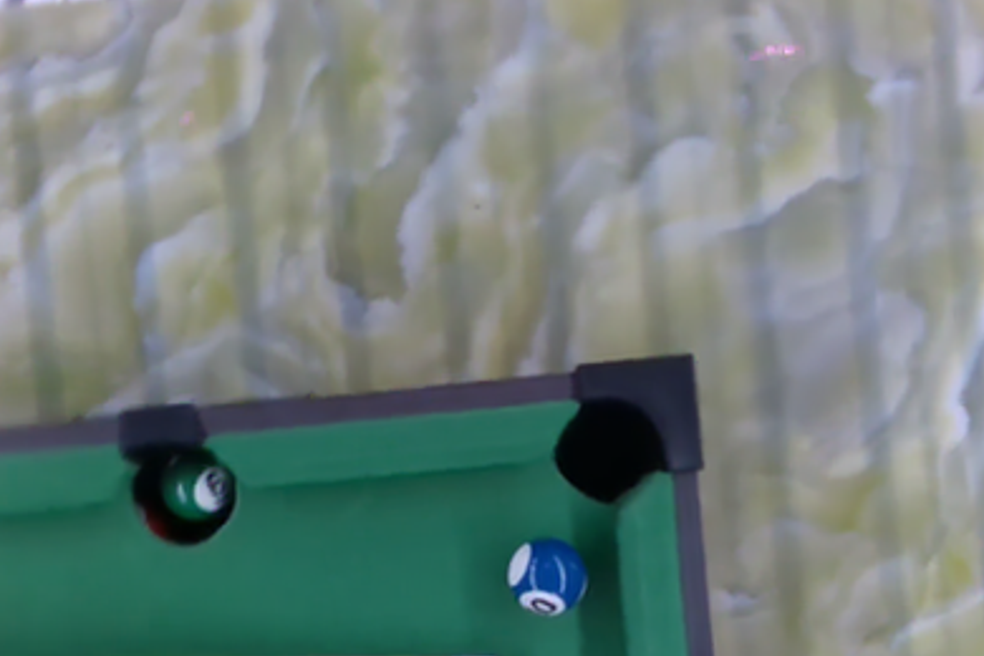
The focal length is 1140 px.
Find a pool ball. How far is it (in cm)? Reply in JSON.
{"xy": [546, 579], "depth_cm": 36.9}
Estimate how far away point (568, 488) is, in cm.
39.2
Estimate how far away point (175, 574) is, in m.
0.392
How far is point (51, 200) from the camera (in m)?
0.444
